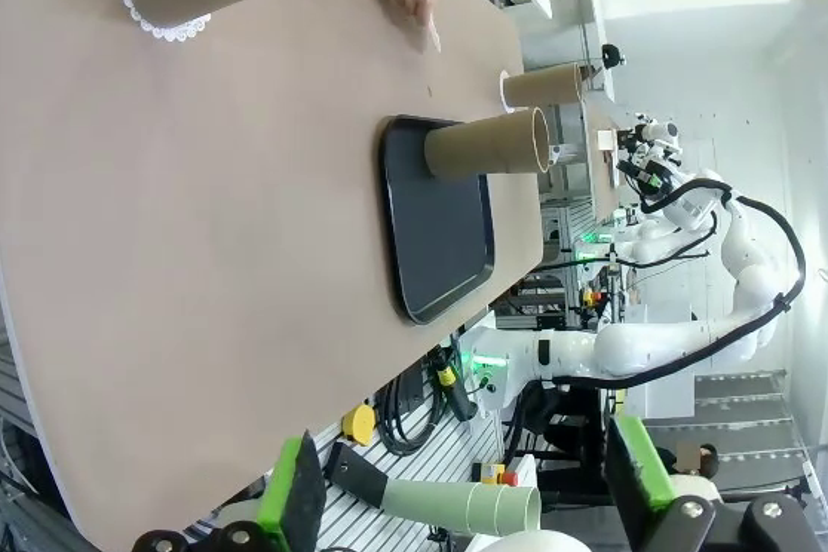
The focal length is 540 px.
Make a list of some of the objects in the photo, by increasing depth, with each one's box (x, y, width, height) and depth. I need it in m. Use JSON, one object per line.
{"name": "brown cardboard tube", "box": [424, 108, 125, 70], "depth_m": 0.662}
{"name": "yellow cap", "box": [341, 404, 34, 41], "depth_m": 0.754}
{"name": "black tray", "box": [378, 116, 116, 207], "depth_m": 0.762}
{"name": "brown cardboard tube", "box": [502, 64, 80, 43], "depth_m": 1.035}

